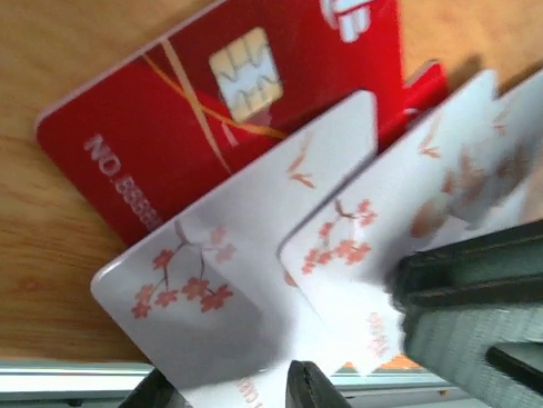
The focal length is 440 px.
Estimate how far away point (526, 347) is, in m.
0.106
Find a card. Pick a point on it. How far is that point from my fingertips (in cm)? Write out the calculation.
Where the fingertips would meet: at (235, 385), depth ≈ 9.5 cm
Card: at (173, 120), depth ≈ 5.9 cm
Ahead = object depth - fingertip depth = 5.9 - 9.5 = -3.6 cm
Right of the fingertips ≈ -0.9 cm
Down from the fingertips ≈ -4.9 cm
Straight-line distance = √(ahead² + right² + down²) = √((-3.6)² + (-0.9)² + (-4.9)²) = 6.1 cm
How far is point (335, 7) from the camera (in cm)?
6.0
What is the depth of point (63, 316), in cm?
7.0
